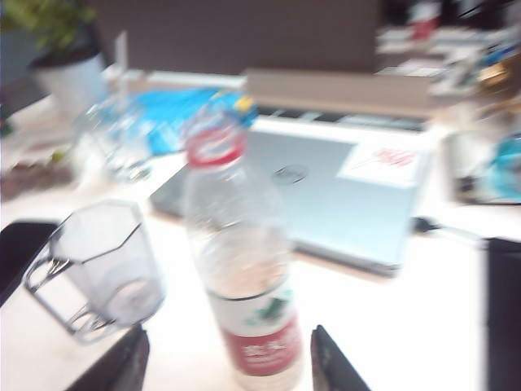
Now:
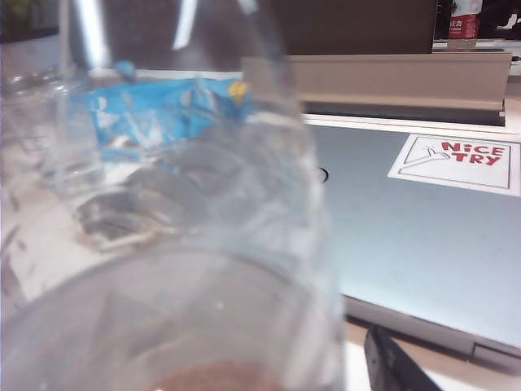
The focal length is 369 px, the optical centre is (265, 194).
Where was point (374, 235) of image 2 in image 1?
[330, 212]
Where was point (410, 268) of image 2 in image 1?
[346, 229]
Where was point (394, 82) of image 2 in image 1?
[355, 95]
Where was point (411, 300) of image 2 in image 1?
[344, 245]
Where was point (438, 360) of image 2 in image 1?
[357, 273]
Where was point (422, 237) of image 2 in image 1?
[355, 213]
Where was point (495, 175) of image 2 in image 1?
[403, 173]
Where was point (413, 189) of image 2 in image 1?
[355, 183]
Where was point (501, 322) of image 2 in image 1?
[384, 253]
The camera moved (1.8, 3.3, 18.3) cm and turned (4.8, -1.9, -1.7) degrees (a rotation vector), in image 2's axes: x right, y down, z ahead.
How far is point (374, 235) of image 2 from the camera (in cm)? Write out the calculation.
Same point in image 1: (330, 212)
Lens distortion: small
With the camera's turn undone = (330, 212) rotated by (-4.8, 1.9, 1.7) degrees = (342, 246)
Shift in x = 342 - 374 = -32 px
Pixels from centre = 342 - 265 = 77 px
Depth = (focal length * move right - pixels from centre * move ahead) / shift = (369 * 1.8 - 77 * 18.3) / (-32) = (664.2 - 1409.1) / (-32) = -744.9 / (-32) = 23.3 cm
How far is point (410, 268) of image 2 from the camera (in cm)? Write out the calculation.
Same point in image 1: (346, 229)
Lens distortion: small
With the camera's turn undone = (346, 229) rotated by (-4.8, 1.9, 1.7) degrees = (358, 264)
Shift in x = 358 - 410 = -52 px
Pixels from centre = 358 - 265 = 93 px
Depth = (focal length * move right - pixels from centre * move ahead) / shift = (369 * 1.8 - 93 * 18.3) / (-52) = (664.2 - 1701.9) / (-52) = -1037.7 / (-52) = 20.0 cm
